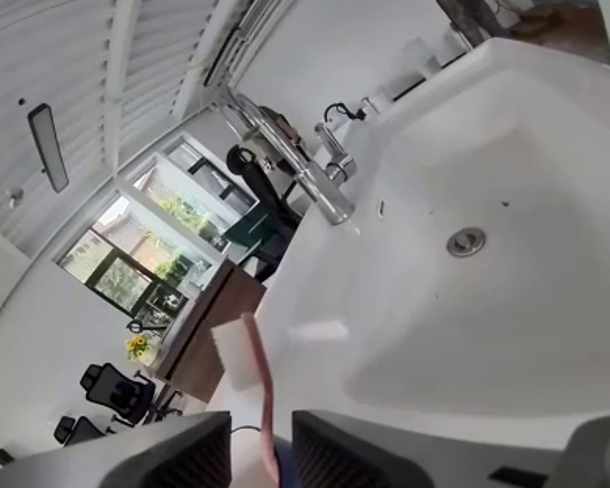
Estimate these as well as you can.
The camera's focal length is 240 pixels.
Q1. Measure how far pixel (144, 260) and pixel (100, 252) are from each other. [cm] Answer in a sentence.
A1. Taking depth into account, pixel (144, 260) and pixel (100, 252) are 66 cm apart.

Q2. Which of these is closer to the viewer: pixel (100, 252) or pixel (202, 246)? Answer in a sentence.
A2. Weighing pixel (100, 252) against pixel (202, 246) for camera distance, the nearer is pixel (100, 252).

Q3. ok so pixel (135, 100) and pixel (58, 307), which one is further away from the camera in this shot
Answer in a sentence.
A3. Comparing pixel (58, 307) and pixel (135, 100), the more distant object is pixel (135, 100).

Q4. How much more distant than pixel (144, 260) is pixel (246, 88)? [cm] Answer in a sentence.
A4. Behind pixel (144, 260), at a greater camera distance, sits pixel (246, 88), by 126 cm.

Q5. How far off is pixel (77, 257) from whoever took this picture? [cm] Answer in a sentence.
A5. The distance from the camera to pixel (77, 257) is 229 cm.

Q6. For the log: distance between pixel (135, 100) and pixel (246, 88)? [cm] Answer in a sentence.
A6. Taking depth into account, pixel (135, 100) and pixel (246, 88) are 230 cm apart.

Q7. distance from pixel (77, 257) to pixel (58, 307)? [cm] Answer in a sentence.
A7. The distance separating pixel (77, 257) and pixel (58, 307) is roughly 77 cm.

